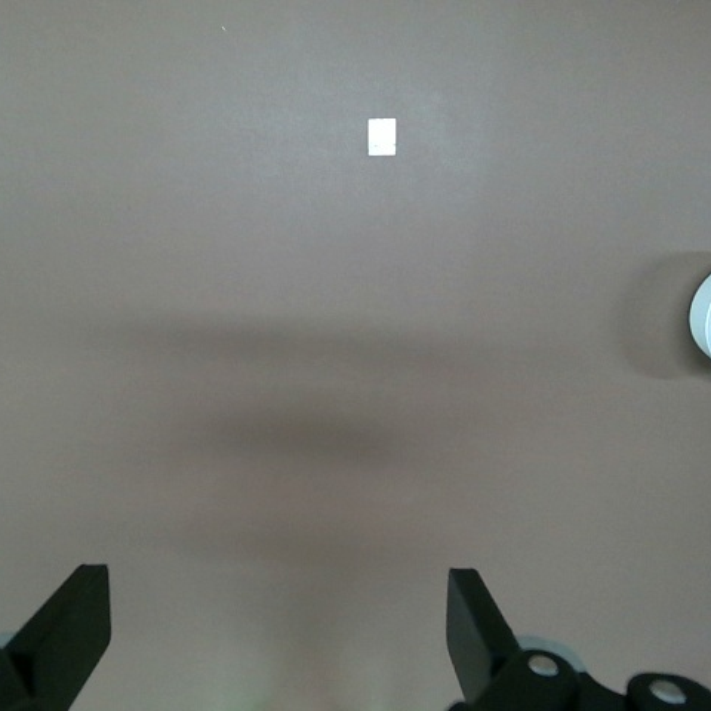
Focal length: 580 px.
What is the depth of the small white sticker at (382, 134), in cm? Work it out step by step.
Real span ≈ 3.1 cm
Edges: (382, 119), (382, 156)
Span in pixels = 156 − 119 = 37 px
Depth = focal length × real span / span in pixels = 580 × 3.1 / 37 = 48.6 cm
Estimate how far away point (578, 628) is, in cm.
62.2
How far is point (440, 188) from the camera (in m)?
0.50
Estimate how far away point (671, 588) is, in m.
0.61
